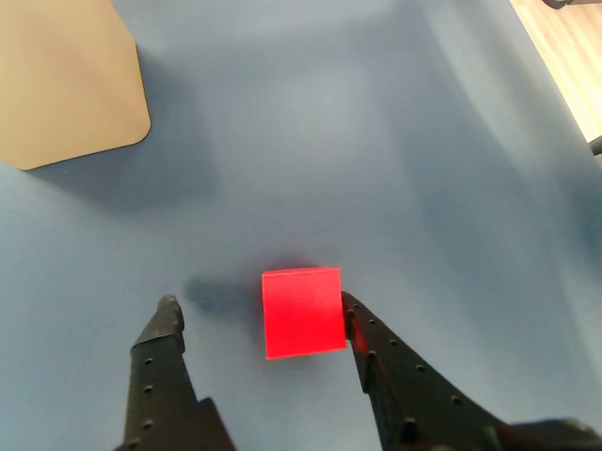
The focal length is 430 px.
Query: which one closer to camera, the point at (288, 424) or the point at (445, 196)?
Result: the point at (288, 424)
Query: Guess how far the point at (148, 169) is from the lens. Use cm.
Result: 17.4 centimeters
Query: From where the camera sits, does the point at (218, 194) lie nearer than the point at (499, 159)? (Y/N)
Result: Y
